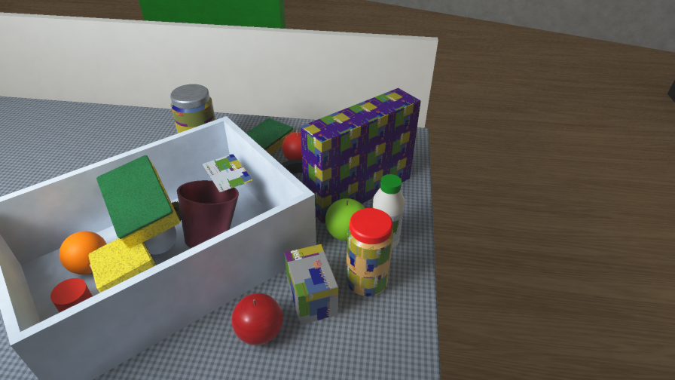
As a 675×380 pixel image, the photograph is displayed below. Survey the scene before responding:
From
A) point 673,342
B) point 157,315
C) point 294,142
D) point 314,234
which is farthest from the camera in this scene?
point 673,342

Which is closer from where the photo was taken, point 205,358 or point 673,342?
point 205,358

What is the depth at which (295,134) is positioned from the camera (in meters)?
0.87

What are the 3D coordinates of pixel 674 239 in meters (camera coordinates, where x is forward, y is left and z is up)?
(1.955, -1.430, -0.209)

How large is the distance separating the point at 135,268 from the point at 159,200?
3.75 inches

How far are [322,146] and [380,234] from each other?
166mm

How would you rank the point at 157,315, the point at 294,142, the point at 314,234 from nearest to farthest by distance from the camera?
the point at 157,315 < the point at 314,234 < the point at 294,142

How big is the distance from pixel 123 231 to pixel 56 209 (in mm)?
171

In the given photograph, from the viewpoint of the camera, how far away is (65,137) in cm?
95.7

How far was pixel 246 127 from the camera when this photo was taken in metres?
0.99

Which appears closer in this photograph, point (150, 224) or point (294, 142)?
point (150, 224)

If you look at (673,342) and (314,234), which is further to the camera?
(673,342)

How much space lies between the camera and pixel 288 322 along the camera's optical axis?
2.056ft

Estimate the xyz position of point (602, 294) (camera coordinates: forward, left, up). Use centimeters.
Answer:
(173.5, -99.7, -39.3)

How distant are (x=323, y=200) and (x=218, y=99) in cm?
64.6

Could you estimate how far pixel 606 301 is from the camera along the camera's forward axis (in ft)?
5.62

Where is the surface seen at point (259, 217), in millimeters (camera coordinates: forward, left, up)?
(609, 103, -36)

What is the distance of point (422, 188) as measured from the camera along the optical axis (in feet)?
2.76

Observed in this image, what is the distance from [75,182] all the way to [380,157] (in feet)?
1.54

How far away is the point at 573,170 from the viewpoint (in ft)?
7.57

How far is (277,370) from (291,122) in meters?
0.57

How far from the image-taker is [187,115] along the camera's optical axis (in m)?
0.80

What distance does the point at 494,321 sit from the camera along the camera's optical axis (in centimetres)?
164.1
